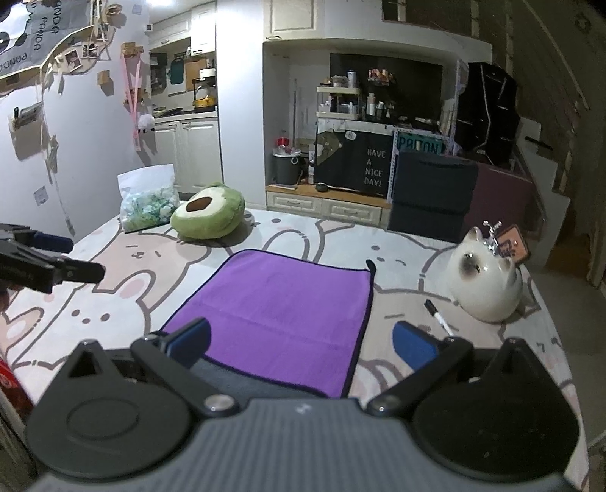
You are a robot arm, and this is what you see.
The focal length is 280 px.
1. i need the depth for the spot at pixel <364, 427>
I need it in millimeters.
approx. 49 millimeters
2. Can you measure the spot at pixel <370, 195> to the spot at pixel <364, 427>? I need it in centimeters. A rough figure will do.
approx. 232 centimeters
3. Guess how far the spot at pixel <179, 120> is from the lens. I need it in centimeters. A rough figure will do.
approx. 231 centimeters
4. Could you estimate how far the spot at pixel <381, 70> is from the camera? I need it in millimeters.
approx. 1732 millimeters
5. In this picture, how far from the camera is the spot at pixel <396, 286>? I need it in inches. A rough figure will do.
approx. 20 inches
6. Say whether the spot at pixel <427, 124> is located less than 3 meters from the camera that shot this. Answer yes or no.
yes
